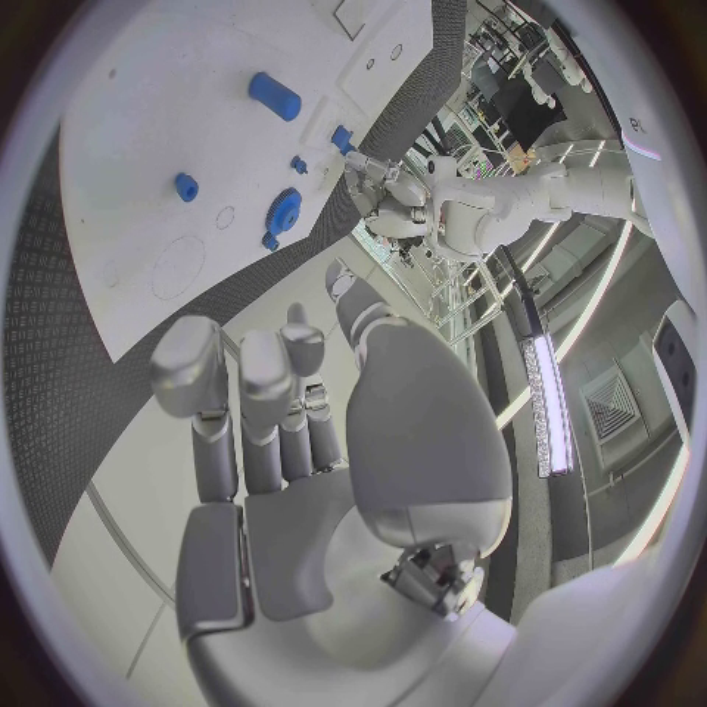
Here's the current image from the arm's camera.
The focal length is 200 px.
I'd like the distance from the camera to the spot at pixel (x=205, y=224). 0.148 metres.
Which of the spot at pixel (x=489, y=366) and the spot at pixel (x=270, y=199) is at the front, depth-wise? The spot at pixel (x=270, y=199).
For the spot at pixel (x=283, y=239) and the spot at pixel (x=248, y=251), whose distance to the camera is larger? The spot at pixel (x=283, y=239).
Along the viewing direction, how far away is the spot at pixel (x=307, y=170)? 0.227 metres.
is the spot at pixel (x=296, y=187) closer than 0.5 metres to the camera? Yes.
